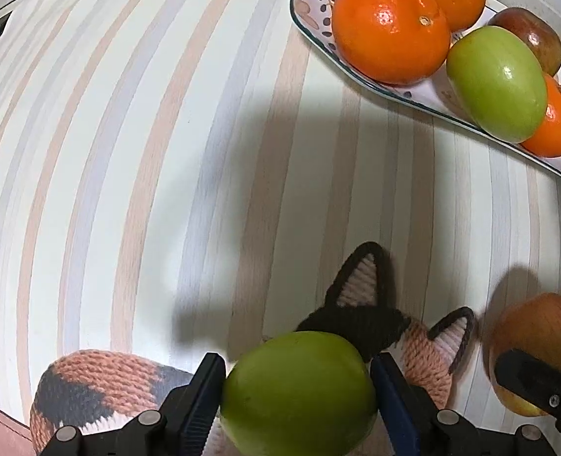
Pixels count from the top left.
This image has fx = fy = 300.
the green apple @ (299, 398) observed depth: 3.3 in
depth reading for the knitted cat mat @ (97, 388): 4.9 in
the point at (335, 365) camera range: 3.6 in
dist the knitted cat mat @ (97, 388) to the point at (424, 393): 6.2 in
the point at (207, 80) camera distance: 5.8 in
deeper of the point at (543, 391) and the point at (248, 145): the point at (248, 145)
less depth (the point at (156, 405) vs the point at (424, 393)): the point at (424, 393)
